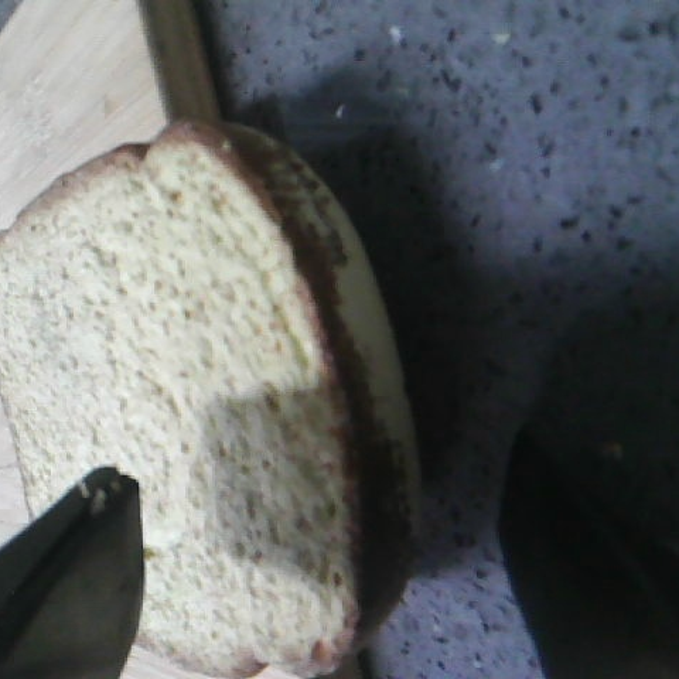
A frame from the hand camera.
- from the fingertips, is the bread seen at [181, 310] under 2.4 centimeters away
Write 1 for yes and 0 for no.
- 0
